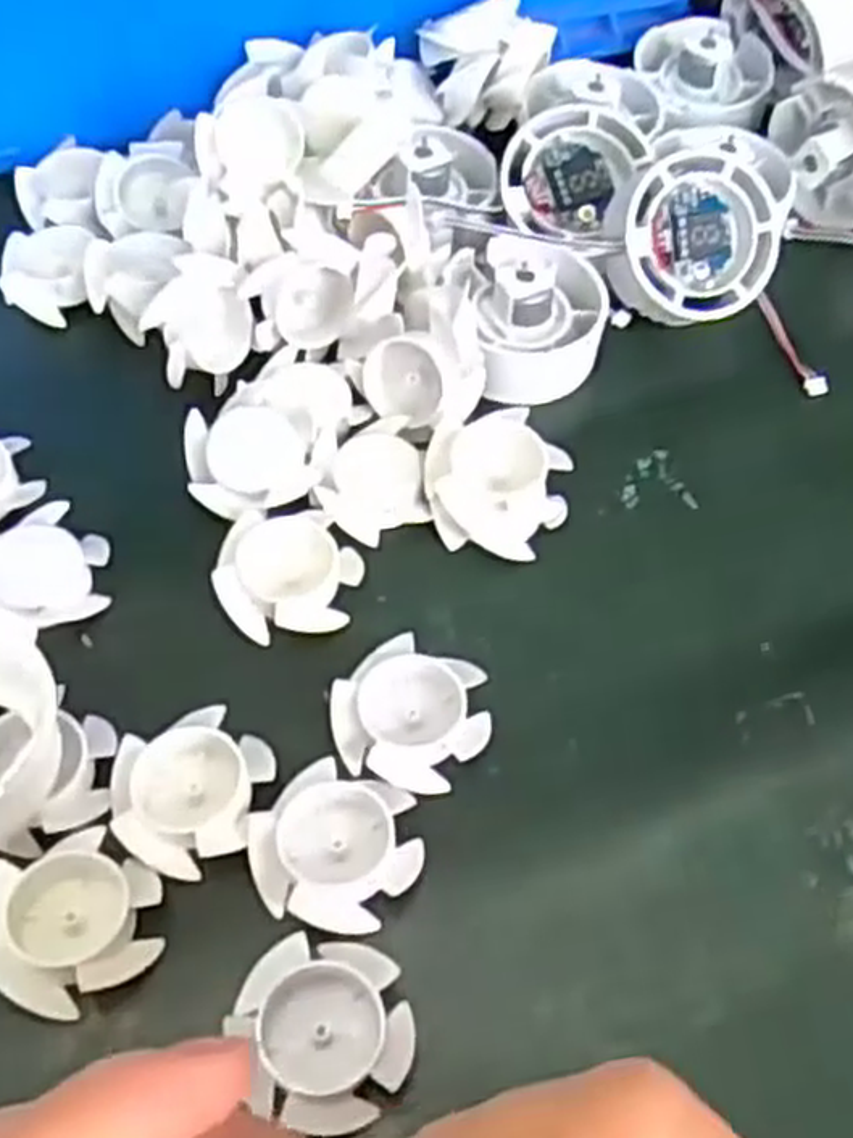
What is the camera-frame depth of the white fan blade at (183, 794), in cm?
29.0
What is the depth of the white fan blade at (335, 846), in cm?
28.4
